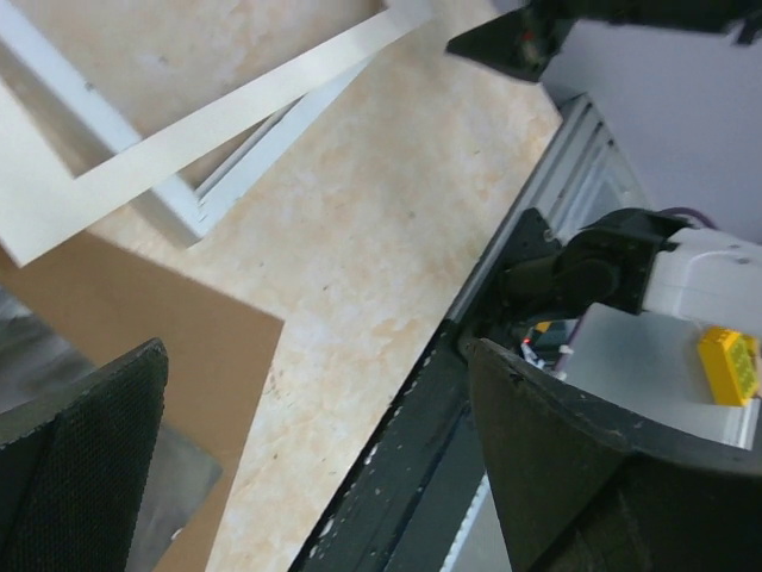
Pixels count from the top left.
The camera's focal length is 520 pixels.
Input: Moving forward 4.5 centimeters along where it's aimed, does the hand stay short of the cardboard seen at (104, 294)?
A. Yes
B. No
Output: A. Yes
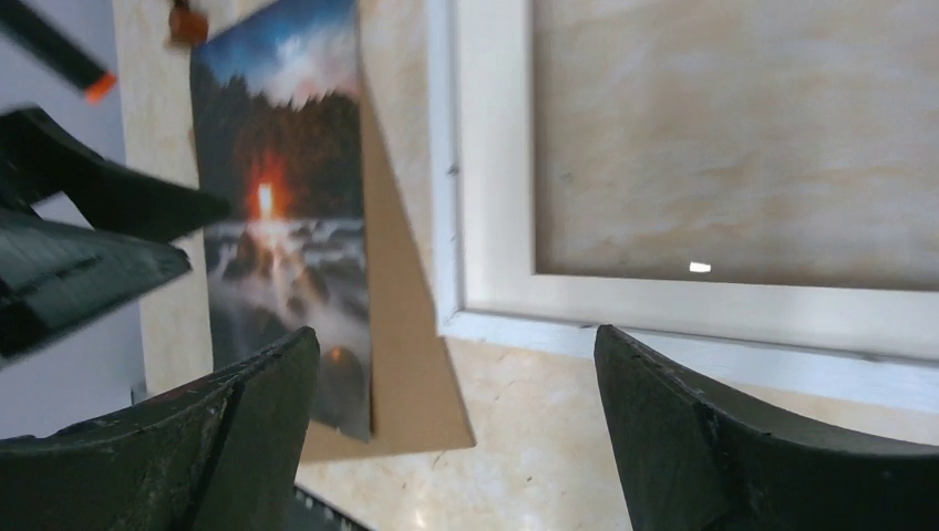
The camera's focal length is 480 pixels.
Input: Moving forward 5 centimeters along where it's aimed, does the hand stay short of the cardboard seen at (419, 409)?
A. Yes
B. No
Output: A. Yes
